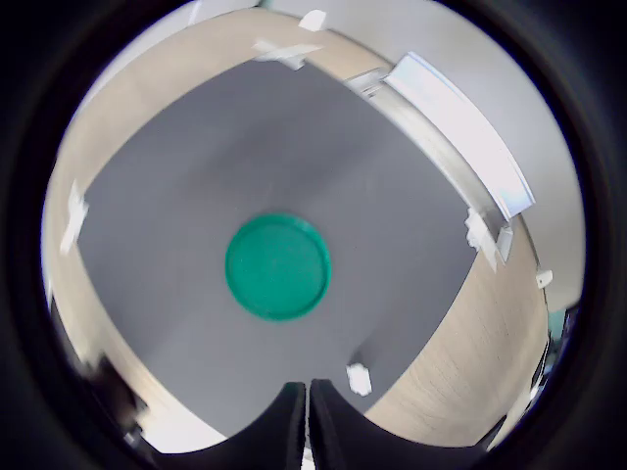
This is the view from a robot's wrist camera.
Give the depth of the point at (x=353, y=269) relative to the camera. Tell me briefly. The camera is 23.9 centimeters from the point at (x=353, y=269).
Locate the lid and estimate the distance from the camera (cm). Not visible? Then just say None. (x=360, y=378), 20.1 centimeters
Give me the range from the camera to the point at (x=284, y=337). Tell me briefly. The camera is 21.1 centimeters from the point at (x=284, y=337).
